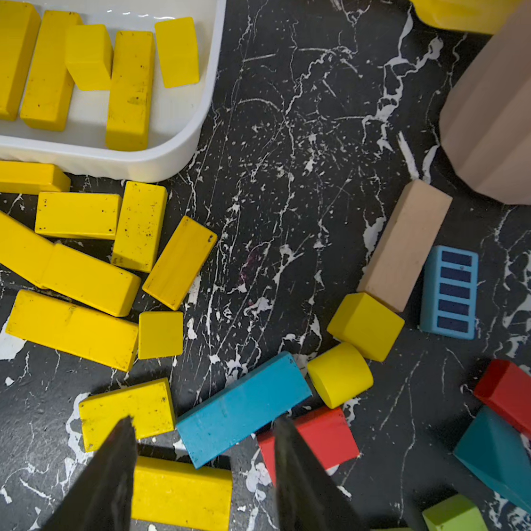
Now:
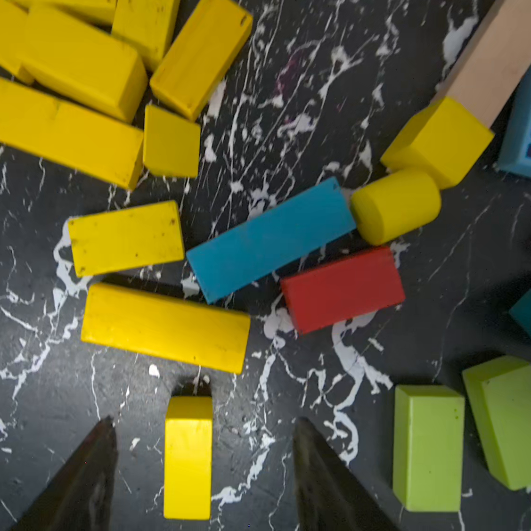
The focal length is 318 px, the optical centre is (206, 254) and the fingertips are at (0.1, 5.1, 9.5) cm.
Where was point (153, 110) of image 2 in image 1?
[146, 313]
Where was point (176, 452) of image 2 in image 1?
out of view
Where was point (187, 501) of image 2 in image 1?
out of view
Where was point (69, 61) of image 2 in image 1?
[81, 285]
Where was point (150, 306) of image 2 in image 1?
[148, 476]
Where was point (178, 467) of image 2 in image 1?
out of view
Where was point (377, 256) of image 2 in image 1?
[333, 417]
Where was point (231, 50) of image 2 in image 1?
[202, 261]
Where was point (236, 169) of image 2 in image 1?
[213, 344]
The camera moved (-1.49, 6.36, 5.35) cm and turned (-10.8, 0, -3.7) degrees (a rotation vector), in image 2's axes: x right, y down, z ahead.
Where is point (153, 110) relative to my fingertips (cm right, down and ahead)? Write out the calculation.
Same point in image 1: (146, 313)
Lens distortion: small, but non-square pixels can throw off triangulation
Depth ≈ 16.1 cm
Right of the camera ≈ -2.7 cm
Down from the camera ≈ -6.8 cm
From the fingertips = (right, down, depth) - fingertips = (-2.7, -6.8, 16.1) - (0.1, 5.1, 9.5) = (-2.8, -11.9, 6.6) cm
Would closing now pinch that exact spot? no
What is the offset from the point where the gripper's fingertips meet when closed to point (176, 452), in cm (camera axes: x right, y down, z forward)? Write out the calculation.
Same point in image 1: out of view, so can't triangulate
Depth ≈ 16.4 cm
Right of the camera ≈ -1.5 cm
Down from the camera ≈ 9.6 cm
From the fingertips = (right, down, depth) - fingertips = (-1.5, 9.6, 16.4) - (0.1, 5.1, 9.5) = (-1.6, 4.5, 6.9) cm
Would closing now pinch that exact spot? no
